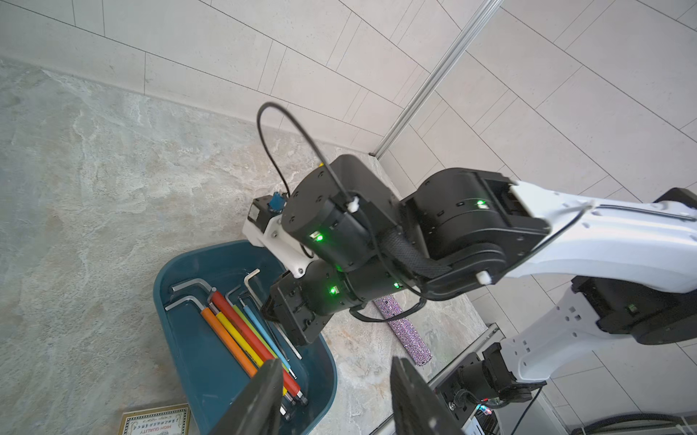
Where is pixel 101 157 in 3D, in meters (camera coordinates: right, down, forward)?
(-0.369, -0.100, 0.376)

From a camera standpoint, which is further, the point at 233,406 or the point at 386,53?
the point at 386,53

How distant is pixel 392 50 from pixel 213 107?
505mm

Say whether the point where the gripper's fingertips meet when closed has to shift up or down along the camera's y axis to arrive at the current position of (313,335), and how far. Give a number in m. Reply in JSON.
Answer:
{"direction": "down", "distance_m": 0.052}

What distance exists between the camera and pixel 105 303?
0.924 ft

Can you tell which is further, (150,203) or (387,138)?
(387,138)

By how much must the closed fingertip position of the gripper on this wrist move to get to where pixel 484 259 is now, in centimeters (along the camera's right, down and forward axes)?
(9.7, -2.9, 6.8)

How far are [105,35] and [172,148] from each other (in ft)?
0.69

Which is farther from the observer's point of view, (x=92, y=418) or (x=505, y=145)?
(x=505, y=145)

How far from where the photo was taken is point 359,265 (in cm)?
19.8

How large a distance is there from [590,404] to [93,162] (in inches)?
42.88

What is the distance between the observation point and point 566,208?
0.599 ft

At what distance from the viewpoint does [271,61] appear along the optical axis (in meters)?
0.58

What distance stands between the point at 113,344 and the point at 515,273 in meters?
0.40

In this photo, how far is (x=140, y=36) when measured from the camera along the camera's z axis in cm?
45.3

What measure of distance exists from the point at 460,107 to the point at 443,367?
691 mm

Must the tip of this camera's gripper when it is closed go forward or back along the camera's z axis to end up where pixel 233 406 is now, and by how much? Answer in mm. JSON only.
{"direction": "back", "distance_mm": 28}

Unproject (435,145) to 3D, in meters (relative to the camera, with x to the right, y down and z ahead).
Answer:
(0.321, -0.255, 0.825)

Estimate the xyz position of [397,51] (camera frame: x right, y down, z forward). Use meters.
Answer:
(0.164, -0.467, 0.694)

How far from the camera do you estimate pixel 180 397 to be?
0.887 feet

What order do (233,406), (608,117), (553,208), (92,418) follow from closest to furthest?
1. (233,406)
2. (553,208)
3. (92,418)
4. (608,117)

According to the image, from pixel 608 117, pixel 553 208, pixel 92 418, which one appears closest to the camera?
pixel 553 208

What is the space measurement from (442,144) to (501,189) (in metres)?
0.69

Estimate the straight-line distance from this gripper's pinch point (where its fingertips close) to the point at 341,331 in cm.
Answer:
35.3

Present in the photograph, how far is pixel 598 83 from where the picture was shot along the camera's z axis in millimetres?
542

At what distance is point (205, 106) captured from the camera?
1.912 feet

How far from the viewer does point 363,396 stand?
15.09 inches
